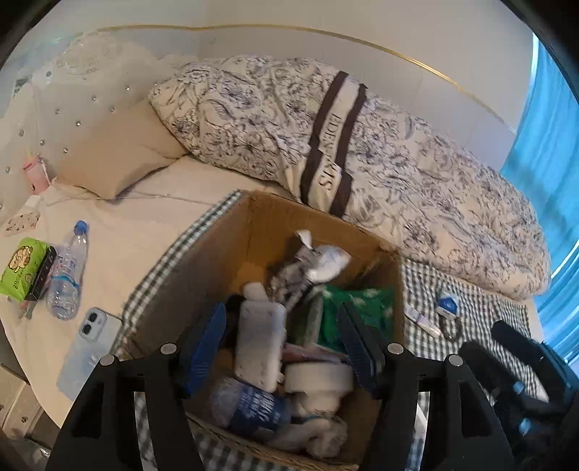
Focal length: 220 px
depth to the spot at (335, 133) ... 612 mm
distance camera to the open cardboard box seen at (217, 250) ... 249 mm
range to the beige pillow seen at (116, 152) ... 463 mm
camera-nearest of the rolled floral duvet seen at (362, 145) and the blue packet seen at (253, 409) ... the blue packet
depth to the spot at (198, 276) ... 219 mm
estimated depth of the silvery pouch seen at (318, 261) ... 257 mm
